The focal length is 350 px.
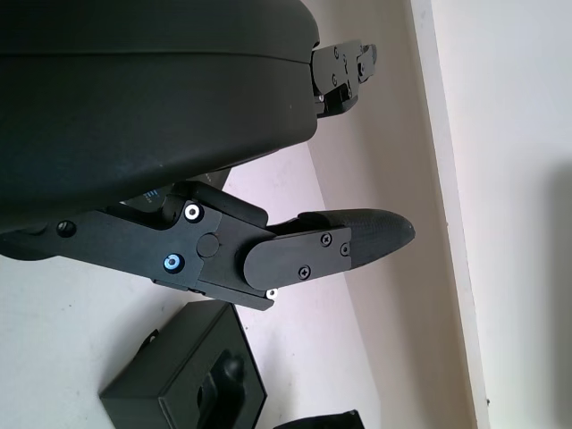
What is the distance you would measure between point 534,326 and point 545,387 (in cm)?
13.8

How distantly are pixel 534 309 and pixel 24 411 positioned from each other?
2.060 ft

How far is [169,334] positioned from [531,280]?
1.738 ft

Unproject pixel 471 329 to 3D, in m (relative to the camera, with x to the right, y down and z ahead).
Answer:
(0.284, 0.180, 0.531)

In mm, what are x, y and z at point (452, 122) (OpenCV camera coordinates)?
(211, -112, 439)

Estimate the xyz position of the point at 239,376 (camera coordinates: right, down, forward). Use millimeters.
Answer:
(-29, 101, 214)

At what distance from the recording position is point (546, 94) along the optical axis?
406mm

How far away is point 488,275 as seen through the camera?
525mm

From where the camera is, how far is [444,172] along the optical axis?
42.7 cm

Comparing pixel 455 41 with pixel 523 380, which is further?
pixel 523 380

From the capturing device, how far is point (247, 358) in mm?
224

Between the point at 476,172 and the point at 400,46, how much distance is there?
0.198m

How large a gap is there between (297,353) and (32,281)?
294 millimetres

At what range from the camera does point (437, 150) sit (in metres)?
0.414

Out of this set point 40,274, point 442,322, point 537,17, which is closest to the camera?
point 40,274

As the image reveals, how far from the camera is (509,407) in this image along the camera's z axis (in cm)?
63.0

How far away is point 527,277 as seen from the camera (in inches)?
20.14

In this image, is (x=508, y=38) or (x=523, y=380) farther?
(x=523, y=380)

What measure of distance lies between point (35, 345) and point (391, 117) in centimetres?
40.0

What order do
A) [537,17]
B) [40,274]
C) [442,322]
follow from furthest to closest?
[442,322], [537,17], [40,274]

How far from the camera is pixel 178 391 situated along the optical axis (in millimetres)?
167

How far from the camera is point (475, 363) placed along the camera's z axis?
559 millimetres

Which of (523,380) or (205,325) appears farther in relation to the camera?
(523,380)
